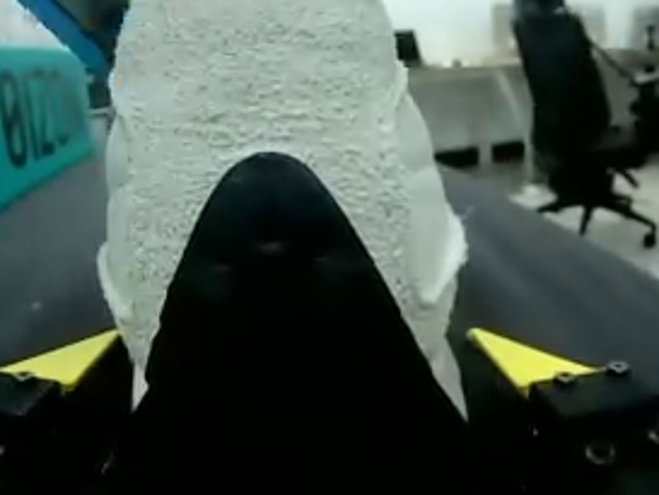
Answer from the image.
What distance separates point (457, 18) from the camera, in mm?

3068 mm

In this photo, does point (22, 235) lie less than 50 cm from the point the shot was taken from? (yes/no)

Yes

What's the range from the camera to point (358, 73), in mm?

90 mm

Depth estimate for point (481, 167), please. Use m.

3.401 m

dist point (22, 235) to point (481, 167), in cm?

337.6 cm

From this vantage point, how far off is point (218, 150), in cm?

8.7 cm

